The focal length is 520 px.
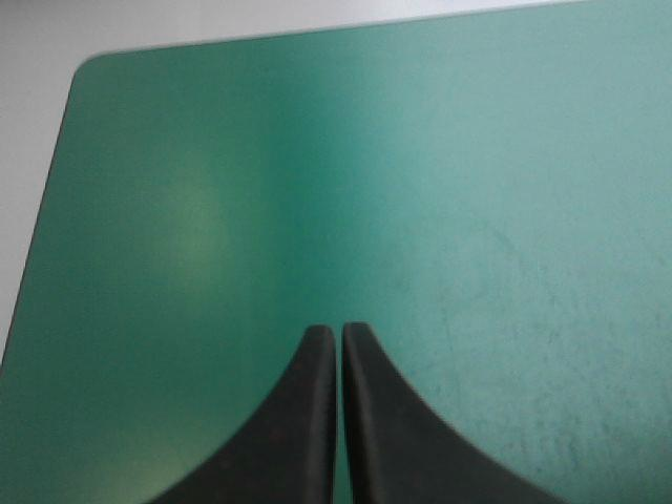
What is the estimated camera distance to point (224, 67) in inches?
20.38

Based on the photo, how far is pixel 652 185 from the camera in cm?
40.7

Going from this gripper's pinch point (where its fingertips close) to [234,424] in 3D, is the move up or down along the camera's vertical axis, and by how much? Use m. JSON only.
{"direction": "down", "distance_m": 0.110}

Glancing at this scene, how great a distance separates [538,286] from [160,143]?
1.146ft

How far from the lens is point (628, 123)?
43.5 centimetres

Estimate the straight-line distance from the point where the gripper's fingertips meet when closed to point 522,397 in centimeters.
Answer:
28.1

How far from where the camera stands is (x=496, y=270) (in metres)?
0.40

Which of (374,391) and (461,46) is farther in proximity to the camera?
(461,46)

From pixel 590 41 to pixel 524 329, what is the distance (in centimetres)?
28.1

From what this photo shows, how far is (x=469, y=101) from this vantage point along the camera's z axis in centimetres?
46.3

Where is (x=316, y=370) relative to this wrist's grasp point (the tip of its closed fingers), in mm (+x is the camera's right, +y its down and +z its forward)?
(-4, -6, -27)

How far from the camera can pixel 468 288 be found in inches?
15.47

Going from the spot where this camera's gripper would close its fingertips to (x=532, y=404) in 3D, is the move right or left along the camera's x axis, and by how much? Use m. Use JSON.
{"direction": "right", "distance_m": 0.134}

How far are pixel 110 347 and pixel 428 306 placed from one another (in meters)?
0.25

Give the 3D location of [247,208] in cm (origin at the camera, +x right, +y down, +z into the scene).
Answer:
(-7.2, -1.5, 44.3)

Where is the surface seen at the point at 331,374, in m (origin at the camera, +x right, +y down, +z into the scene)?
(0.000, 0.028, 0.098)

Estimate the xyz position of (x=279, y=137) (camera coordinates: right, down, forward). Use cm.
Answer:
(-4.7, -8.1, 47.2)

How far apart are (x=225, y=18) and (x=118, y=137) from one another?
18.5 cm

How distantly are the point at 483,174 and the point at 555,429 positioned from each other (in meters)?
0.20

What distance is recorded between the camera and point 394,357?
0.38 meters

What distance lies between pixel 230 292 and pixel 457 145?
8.91 inches

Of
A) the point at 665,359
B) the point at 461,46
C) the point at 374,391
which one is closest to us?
the point at 374,391

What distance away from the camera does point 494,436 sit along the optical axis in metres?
0.35

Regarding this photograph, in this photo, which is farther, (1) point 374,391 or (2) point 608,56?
(2) point 608,56

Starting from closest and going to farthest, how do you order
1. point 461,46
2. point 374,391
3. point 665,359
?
point 374,391 → point 665,359 → point 461,46

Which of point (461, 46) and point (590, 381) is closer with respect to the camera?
point (590, 381)

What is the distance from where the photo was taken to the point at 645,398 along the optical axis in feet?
1.13
